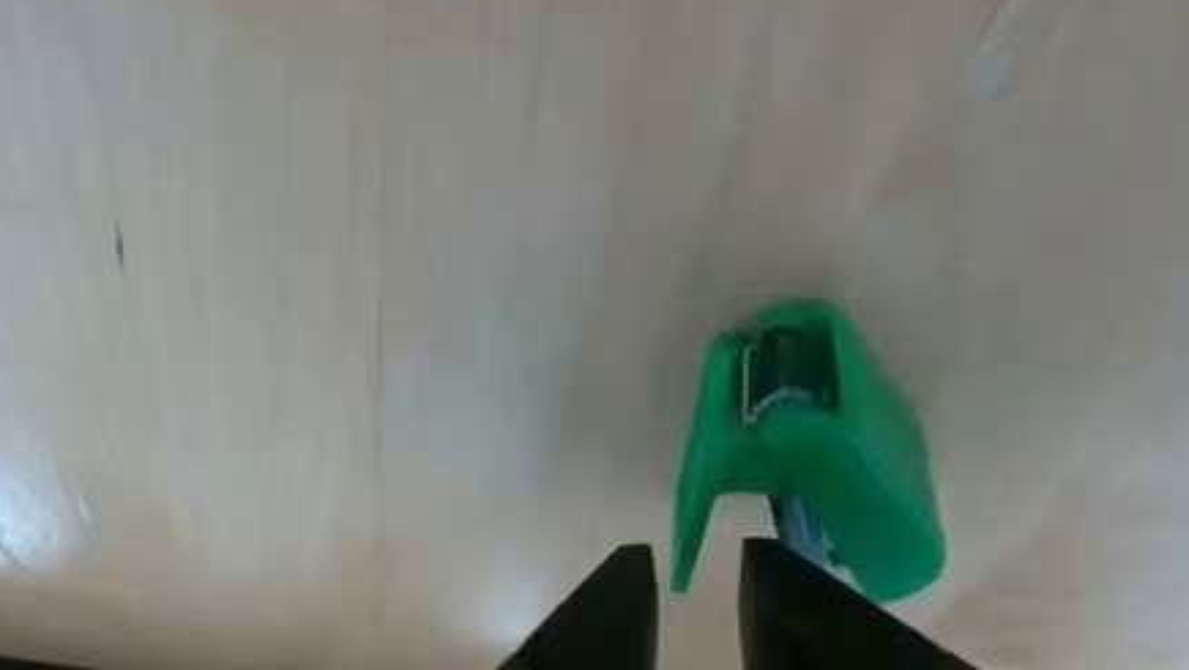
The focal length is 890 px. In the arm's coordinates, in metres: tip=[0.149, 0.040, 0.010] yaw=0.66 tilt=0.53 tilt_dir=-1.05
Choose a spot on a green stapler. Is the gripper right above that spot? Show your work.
Green stapler: at (807, 447)
Where the gripper would land: (697, 458)
Gap right in the image: about 0.010 m
Gap up in the image: about 0.021 m
Image right, in the arm's axes = (cos(yaw), sin(yaw)) = (cos(0.66), sin(0.66)) = (0.790, 0.613)
Image up, in the arm's axes = (-sin(yaw), cos(yaw)) = (-0.613, 0.790)
Move = gap right * image right + gap up * image up = 0.010 * (0.790, 0.613) + 0.021 * (-0.613, 0.790) = (-0.005, 0.023) m
Target = tip + move = (0.149, 0.040) + (-0.005, 0.023) = (0.144, 0.063) m
Distance to move = sqrt((-0.005)^2 + 0.023^2) = 0.024 m
Lined up (within 0.02 m)? 0.024 >= 0.02, so no
